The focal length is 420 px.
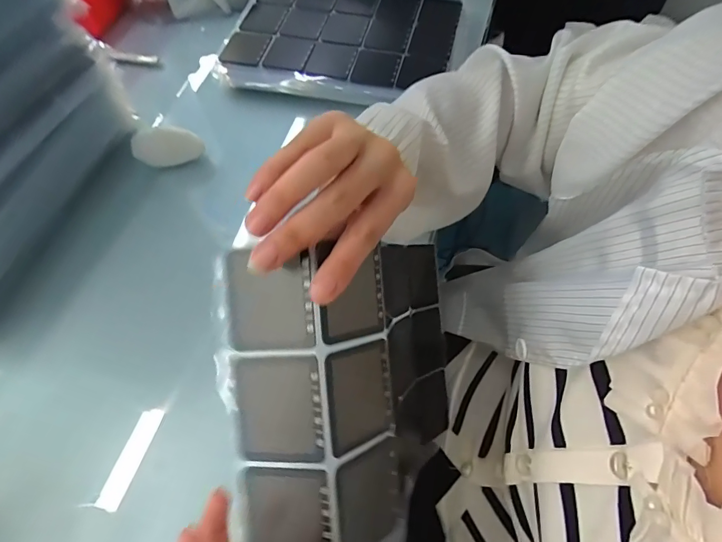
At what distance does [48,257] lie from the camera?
1.465 feet

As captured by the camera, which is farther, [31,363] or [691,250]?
[31,363]

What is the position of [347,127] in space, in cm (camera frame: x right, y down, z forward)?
(-0.7, -8.0, 23.3)

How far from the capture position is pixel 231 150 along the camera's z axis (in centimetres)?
88.8

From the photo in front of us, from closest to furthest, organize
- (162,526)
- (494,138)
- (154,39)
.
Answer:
(494,138), (162,526), (154,39)

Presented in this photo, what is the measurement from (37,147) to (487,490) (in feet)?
1.629

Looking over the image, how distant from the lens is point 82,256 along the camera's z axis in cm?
49.1

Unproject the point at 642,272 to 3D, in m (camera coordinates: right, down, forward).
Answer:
(0.145, 0.001, 0.215)

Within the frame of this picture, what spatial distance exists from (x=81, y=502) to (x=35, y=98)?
414 mm

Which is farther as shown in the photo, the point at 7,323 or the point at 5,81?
the point at 7,323

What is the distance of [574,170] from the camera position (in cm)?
30.0

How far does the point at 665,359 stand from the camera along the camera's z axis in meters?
0.222

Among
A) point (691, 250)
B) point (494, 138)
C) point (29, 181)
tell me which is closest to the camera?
point (691, 250)

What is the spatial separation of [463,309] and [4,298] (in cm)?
45.4

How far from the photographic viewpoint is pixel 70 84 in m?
0.379

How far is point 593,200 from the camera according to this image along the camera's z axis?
0.322 m

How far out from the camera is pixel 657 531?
8.03 inches

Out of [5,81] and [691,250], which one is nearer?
[691,250]

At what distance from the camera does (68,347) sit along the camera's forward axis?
1.631 ft

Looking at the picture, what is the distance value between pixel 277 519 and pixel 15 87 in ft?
1.304

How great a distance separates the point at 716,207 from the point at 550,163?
0.677ft

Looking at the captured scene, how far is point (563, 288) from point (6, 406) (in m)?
0.530

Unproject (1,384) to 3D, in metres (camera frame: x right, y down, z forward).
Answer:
(-0.357, 0.113, 0.415)
